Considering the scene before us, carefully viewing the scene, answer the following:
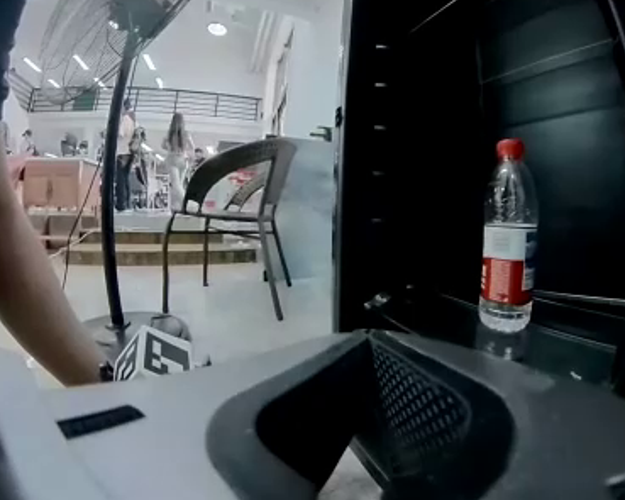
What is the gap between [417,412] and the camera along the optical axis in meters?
0.078

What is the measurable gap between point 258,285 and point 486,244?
1.294 m

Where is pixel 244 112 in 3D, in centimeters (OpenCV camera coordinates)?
(-223.1, -411.5, 726.2)

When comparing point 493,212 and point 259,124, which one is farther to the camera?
point 259,124

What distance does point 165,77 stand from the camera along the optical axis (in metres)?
6.026

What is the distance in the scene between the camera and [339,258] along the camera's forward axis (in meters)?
0.371

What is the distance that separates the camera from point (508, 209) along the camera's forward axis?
236 mm

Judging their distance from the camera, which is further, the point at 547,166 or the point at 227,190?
the point at 227,190

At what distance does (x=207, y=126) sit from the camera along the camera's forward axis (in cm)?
713.2

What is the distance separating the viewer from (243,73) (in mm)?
6543

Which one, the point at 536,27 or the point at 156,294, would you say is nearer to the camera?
the point at 536,27

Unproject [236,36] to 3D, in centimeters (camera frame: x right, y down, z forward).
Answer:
(-254.8, -603.1, 601.0)

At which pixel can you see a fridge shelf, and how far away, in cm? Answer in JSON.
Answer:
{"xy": [568, 300], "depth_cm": 28.5}

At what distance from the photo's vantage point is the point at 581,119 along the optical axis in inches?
8.79

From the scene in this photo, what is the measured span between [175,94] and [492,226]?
8780mm

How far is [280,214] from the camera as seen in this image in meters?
1.487

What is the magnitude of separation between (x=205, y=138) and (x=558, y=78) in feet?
27.702

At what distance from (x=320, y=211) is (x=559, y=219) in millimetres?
1311
